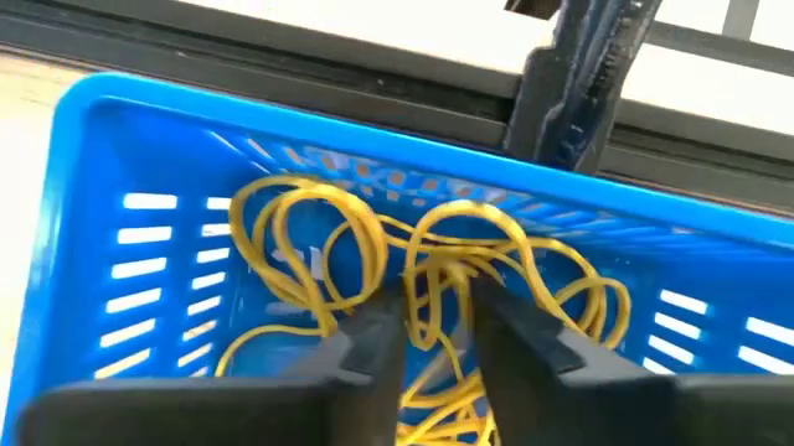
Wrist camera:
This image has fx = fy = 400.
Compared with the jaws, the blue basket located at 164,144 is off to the left.
